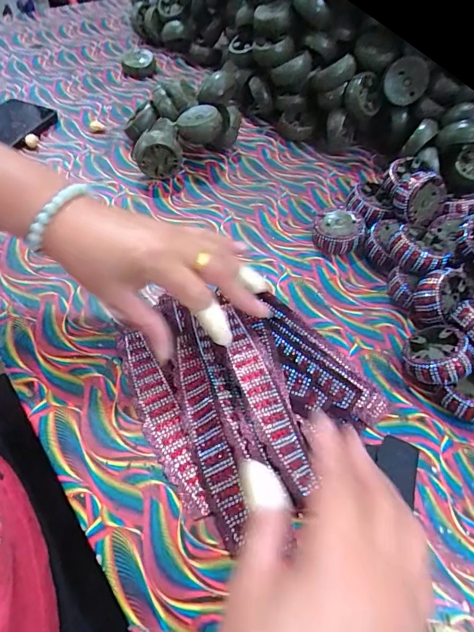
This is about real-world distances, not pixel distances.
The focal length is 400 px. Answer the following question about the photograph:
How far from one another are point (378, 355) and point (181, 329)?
0.176m

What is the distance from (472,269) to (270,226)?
0.207m

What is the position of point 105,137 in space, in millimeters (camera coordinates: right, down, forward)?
(-177, -239, 531)

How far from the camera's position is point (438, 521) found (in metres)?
0.274

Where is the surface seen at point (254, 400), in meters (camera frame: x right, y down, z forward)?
(0.013, 0.062, 0.291)

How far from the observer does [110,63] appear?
2.199 ft

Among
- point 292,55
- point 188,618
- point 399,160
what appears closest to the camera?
point 188,618

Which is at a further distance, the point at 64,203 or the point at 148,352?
the point at 148,352

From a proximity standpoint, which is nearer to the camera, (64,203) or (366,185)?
(64,203)

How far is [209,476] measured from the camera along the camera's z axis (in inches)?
10.84

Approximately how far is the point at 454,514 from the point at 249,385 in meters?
0.168

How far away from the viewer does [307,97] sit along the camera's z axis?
53.7 cm

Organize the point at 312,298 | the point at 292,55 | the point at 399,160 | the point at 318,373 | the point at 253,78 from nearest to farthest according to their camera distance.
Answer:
the point at 318,373 → the point at 312,298 → the point at 399,160 → the point at 292,55 → the point at 253,78

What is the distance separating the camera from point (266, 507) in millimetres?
195

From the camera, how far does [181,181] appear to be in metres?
0.478

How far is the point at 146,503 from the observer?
10.58 inches

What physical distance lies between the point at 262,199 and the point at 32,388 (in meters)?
0.316

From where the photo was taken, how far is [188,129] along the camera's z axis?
474 mm

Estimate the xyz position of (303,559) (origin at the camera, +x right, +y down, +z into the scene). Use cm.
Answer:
(2.6, 9.5, 15.5)

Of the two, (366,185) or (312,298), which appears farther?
(366,185)

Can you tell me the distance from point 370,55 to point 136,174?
0.323m

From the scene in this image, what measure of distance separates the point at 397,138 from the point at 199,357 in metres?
0.427

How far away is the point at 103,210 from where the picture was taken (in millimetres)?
279
